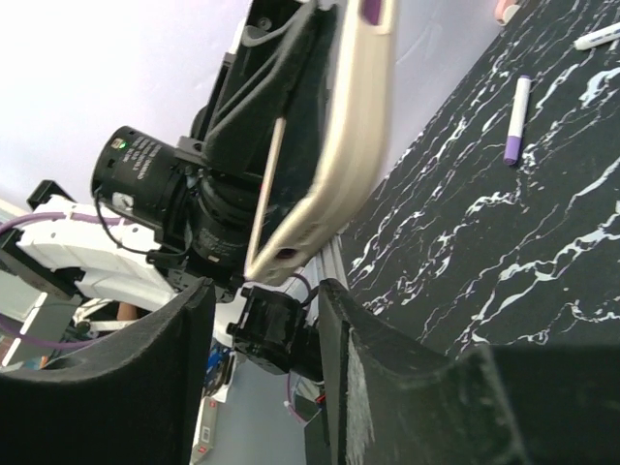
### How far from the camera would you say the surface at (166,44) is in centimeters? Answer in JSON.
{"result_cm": 61.7}

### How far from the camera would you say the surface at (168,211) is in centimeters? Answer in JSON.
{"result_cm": 27.5}

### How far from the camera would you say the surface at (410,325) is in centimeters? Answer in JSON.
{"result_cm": 45.5}

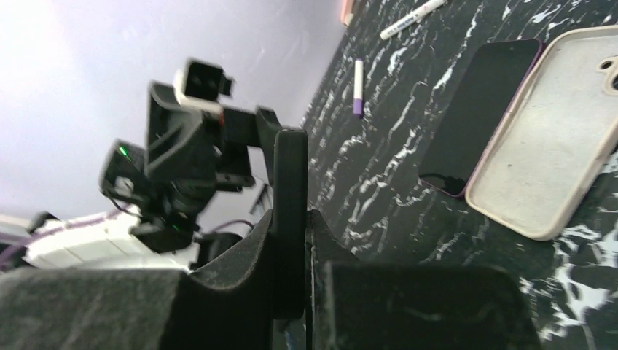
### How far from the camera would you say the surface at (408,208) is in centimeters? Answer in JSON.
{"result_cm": 33.9}

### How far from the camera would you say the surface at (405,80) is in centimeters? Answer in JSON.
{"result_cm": 41.9}

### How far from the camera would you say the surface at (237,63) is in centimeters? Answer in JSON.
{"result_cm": 67.4}

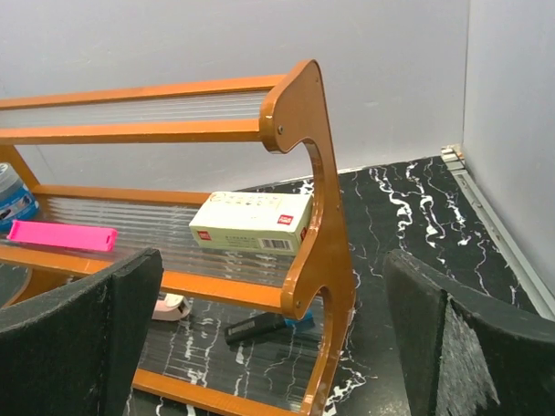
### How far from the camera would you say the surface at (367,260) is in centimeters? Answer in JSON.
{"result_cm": 55.0}

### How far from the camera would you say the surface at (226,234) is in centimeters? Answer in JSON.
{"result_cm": 37.1}

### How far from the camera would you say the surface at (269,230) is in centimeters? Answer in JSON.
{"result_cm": 34.9}

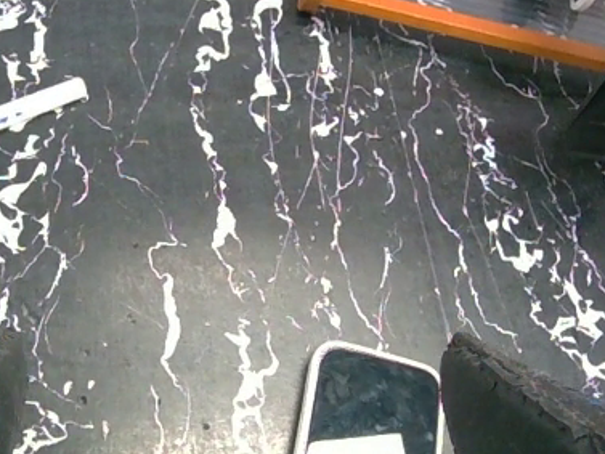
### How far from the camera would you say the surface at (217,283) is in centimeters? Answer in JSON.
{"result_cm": 38.7}

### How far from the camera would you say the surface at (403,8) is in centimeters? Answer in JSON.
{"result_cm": 49.5}

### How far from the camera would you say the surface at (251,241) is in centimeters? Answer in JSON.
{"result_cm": 40.5}

